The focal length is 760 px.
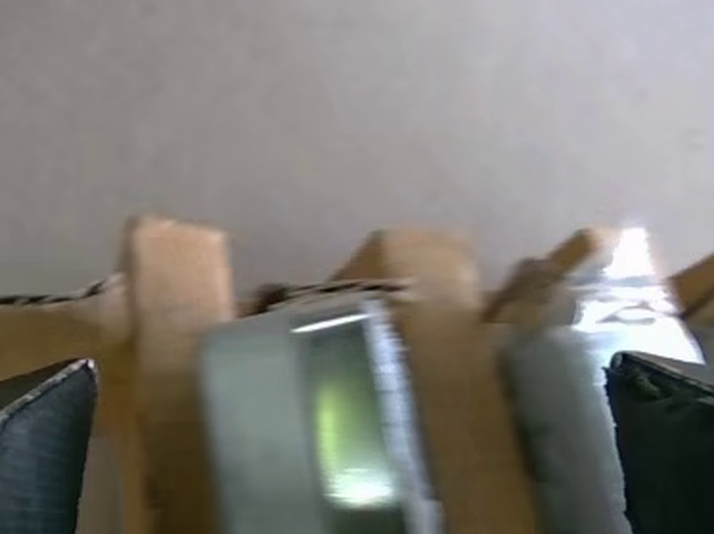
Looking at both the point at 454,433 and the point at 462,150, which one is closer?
the point at 454,433

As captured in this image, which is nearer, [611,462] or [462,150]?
[611,462]

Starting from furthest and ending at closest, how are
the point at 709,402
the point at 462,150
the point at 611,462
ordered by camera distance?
the point at 462,150 > the point at 611,462 > the point at 709,402

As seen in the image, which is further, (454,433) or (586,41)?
(586,41)

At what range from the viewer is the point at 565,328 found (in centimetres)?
11.2

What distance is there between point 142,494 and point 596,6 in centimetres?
22.1

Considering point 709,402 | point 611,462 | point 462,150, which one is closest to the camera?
point 709,402

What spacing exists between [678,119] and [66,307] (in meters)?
0.199

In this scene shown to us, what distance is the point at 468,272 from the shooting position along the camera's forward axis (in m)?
0.124

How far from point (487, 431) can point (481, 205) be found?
9.5cm

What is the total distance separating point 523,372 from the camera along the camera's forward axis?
0.113m

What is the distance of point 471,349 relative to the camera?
11.6 centimetres

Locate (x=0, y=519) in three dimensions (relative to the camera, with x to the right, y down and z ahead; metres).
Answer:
(-0.032, 0.023, 0.064)

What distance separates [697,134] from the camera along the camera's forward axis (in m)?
0.235

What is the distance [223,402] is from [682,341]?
0.074 meters

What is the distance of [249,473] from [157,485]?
13 mm

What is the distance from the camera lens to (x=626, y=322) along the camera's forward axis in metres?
0.116

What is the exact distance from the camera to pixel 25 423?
7.3 centimetres

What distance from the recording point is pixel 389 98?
7.95 inches

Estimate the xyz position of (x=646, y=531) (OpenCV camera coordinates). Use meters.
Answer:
(0.034, 0.031, 0.089)

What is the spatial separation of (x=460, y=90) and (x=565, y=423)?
127mm

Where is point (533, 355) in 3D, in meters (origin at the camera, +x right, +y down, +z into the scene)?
(0.026, 0.013, 0.112)

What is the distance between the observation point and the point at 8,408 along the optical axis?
0.071m
